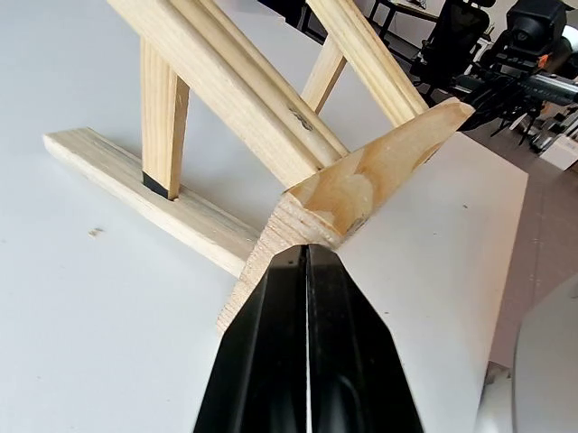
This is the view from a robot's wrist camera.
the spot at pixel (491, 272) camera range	32.0 centimeters
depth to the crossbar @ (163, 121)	15.8 centimeters
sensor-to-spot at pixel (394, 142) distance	13.5 centimeters
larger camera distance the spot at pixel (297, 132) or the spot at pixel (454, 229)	the spot at pixel (454, 229)
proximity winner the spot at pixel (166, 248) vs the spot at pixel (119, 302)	the spot at pixel (119, 302)
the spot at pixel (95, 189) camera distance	21.6 centimeters
